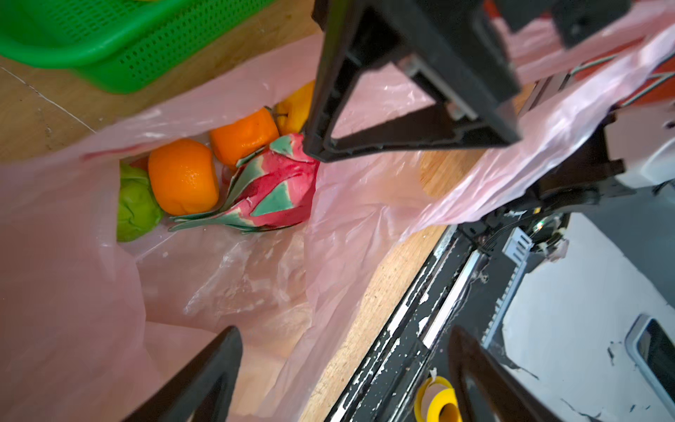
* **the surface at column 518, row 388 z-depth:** 2.5 inches
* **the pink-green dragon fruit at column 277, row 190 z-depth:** 8.8 inches
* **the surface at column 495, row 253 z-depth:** 14.2 inches
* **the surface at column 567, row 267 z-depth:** 15.3 inches
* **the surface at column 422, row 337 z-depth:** 12.3 inches
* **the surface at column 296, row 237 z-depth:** 11.4 inches
